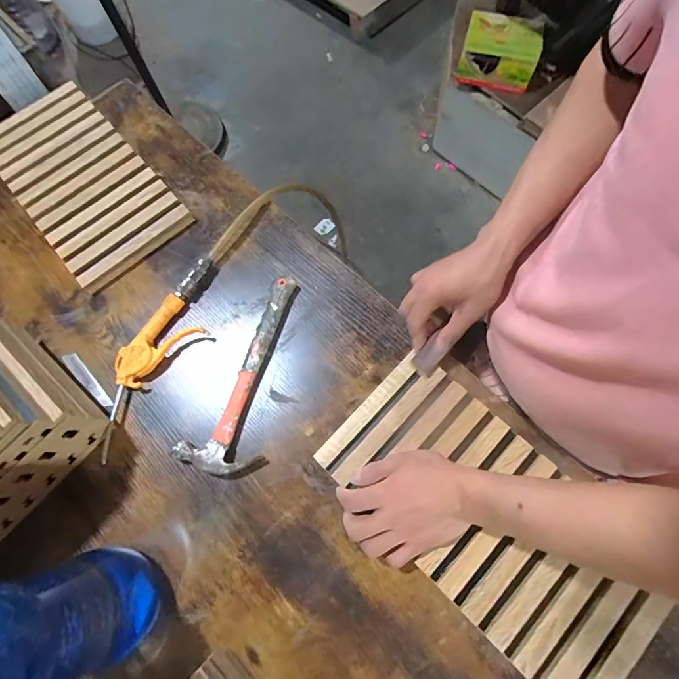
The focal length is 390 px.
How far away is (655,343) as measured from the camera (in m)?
0.24

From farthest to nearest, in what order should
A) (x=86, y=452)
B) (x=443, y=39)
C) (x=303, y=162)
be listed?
1. (x=443, y=39)
2. (x=303, y=162)
3. (x=86, y=452)

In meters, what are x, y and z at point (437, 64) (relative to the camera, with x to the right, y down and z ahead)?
(0.504, -1.425, 2.037)

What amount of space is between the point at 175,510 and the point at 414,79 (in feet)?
7.40

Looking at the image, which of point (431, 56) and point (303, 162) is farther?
point (431, 56)

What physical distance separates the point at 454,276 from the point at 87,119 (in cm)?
65.0

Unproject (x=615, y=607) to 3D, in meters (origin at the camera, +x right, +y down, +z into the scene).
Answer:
(0.278, 0.270, 0.397)

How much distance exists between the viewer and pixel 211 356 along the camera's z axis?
1.758 feet

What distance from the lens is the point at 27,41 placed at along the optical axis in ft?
3.93

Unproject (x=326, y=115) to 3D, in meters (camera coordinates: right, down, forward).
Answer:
(-0.066, -1.095, 1.928)

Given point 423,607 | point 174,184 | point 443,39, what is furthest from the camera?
point 443,39

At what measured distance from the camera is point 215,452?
1.533 ft

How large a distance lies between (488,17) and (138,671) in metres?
1.82

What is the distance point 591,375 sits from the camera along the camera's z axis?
310 mm

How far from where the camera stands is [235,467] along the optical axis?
46.5 centimetres

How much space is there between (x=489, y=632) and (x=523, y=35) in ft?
5.36

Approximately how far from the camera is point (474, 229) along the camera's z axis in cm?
168.0

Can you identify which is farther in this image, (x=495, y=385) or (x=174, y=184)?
(x=174, y=184)

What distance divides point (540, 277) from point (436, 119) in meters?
1.68

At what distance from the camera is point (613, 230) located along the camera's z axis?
26.1 cm

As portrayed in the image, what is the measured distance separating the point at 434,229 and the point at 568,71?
68.7cm

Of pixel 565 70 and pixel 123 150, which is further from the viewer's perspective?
pixel 565 70

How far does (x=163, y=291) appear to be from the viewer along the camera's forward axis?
1.847 ft
